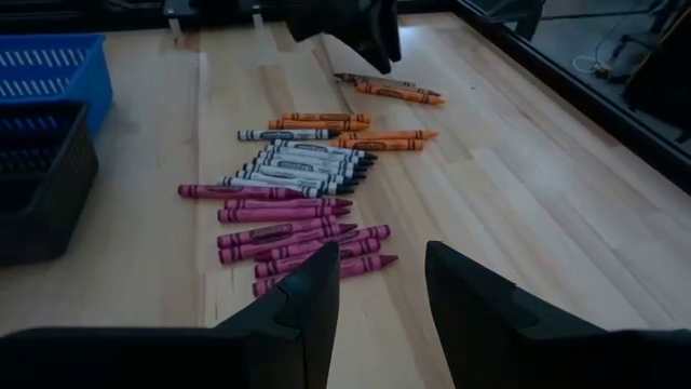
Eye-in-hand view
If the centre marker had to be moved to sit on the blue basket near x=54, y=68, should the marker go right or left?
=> left
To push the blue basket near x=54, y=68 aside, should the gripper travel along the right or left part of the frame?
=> left
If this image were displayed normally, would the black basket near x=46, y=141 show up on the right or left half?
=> left
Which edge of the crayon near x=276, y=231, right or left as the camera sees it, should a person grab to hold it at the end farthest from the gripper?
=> left
